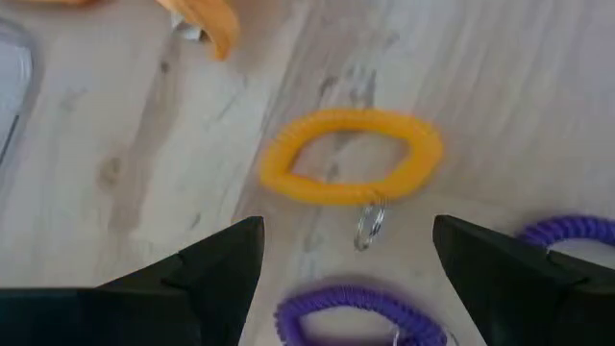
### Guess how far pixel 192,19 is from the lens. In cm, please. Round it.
11

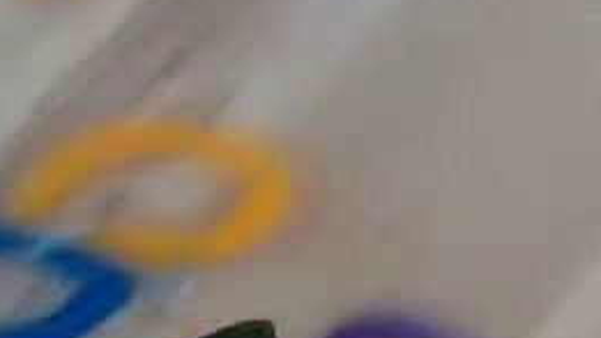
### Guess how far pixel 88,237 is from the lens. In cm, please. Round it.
19

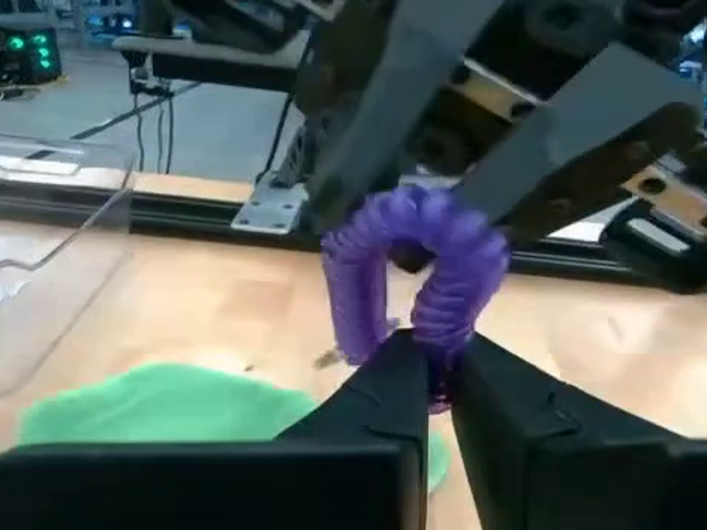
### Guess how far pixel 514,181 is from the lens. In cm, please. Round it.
12

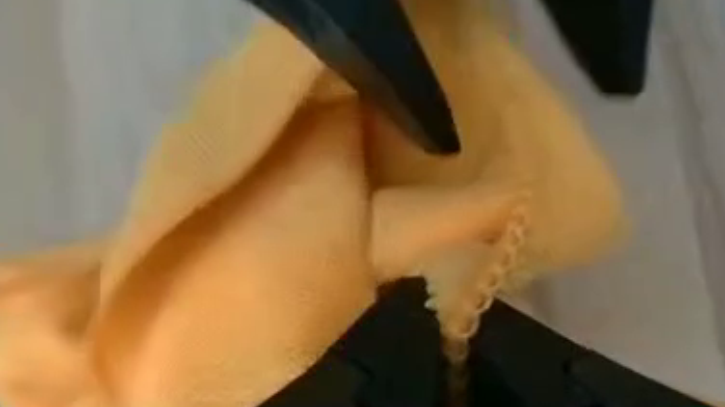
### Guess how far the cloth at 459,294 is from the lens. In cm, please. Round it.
9

